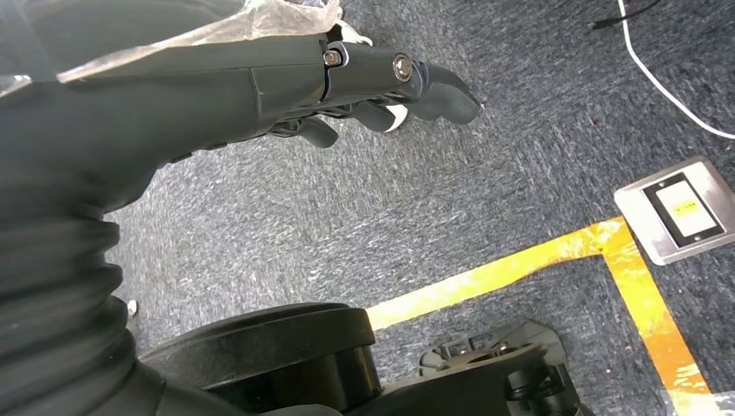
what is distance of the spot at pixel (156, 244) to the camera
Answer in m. Roughly 1.161m.
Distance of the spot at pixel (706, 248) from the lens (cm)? Roughly 48.3cm.
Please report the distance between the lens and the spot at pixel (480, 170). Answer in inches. Roughly 26.1in.
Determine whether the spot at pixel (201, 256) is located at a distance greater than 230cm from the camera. No.
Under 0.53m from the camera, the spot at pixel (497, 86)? No.
